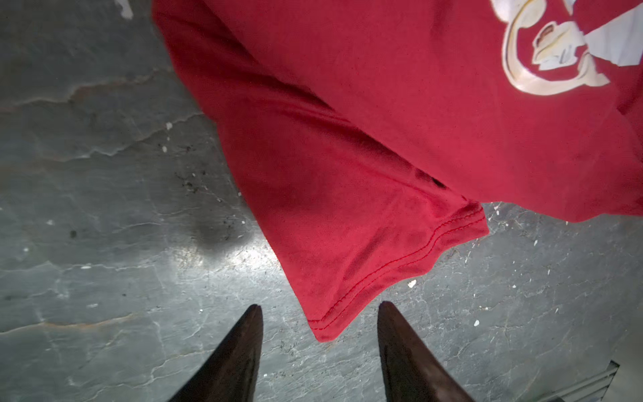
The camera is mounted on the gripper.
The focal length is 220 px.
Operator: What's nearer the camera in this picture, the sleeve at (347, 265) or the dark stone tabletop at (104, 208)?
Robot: dark stone tabletop
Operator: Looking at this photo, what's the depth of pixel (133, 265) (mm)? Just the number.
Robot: 107
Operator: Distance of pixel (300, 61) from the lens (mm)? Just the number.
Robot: 105
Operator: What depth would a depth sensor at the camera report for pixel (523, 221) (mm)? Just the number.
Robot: 212
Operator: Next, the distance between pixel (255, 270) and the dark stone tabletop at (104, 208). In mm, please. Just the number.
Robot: 73
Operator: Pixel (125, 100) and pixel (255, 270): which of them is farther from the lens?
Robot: pixel (255, 270)
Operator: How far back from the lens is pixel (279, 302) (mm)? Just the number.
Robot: 139
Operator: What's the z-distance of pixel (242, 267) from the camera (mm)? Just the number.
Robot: 126
